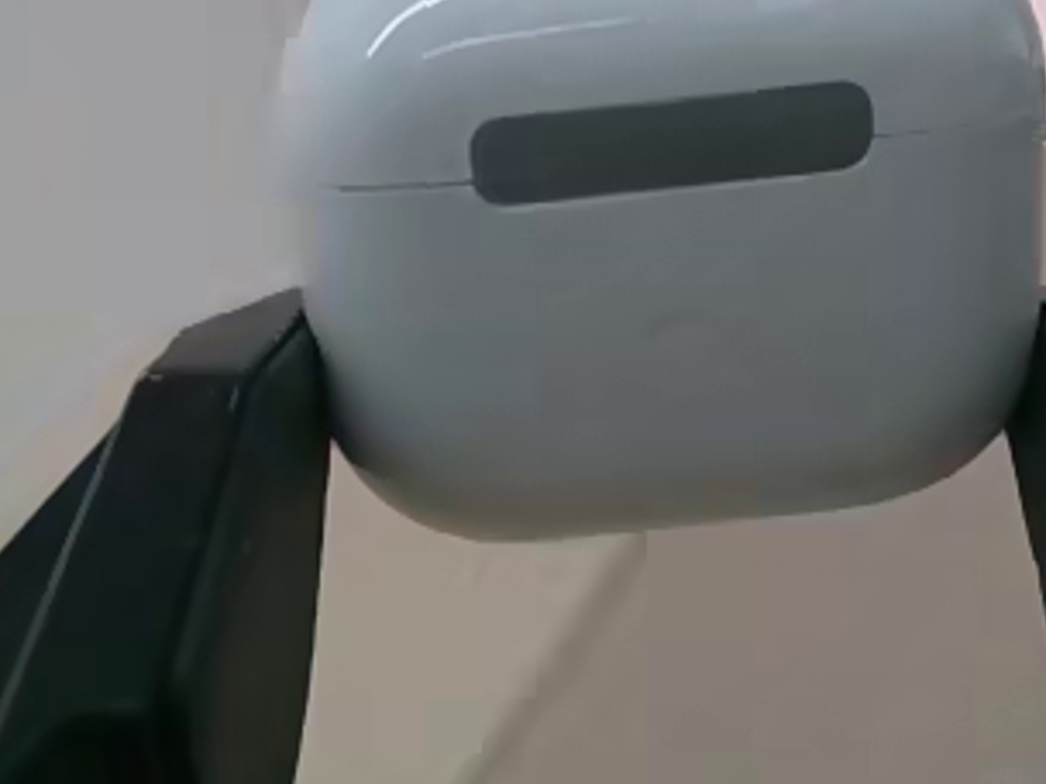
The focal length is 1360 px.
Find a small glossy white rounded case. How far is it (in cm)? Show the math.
Pixel: (669, 180)
Opposite edges: (305, 254), (1037, 172)
Size in pixels = sqrt((1037 - 305)^2 + (254 - 172)^2) = 737 px
Physical size ≈ 4.6 cm
Depth = focal length * physical size / size in pixels = 1360 * 4.6 / 737 = 8.5 cm
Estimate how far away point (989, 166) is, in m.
0.082
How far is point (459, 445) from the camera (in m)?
0.088
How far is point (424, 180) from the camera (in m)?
0.082
